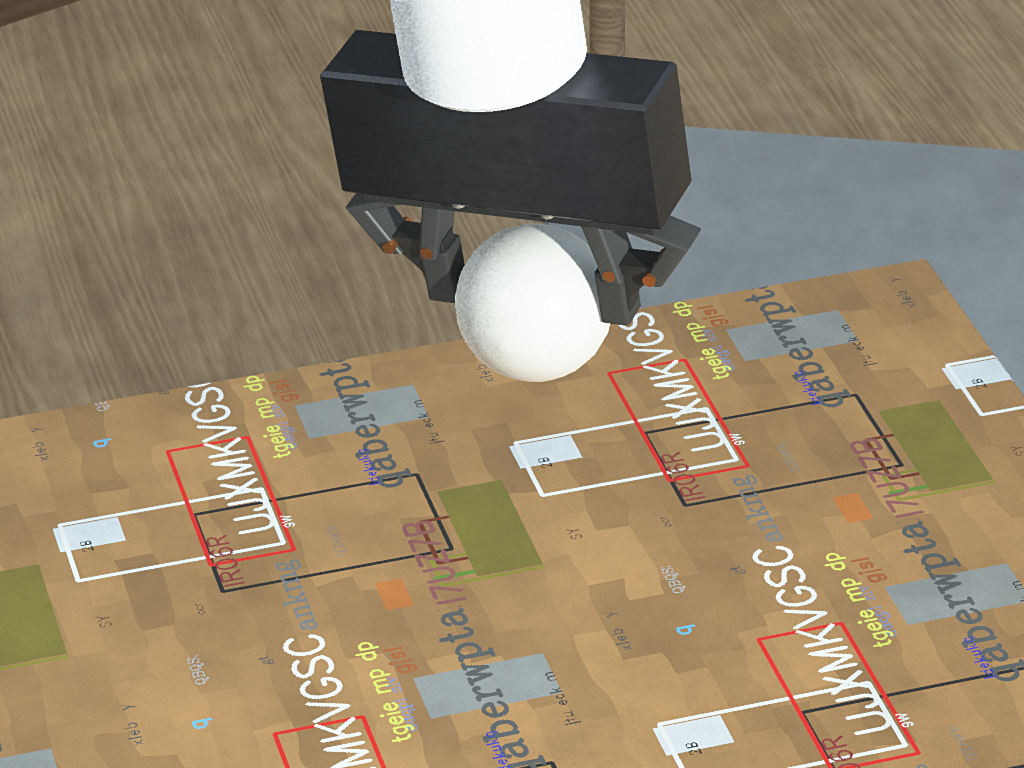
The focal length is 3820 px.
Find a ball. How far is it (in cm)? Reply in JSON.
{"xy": [531, 303], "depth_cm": 134.1}
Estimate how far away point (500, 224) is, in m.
3.809
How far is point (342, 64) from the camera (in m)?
1.326
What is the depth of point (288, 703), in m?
1.699
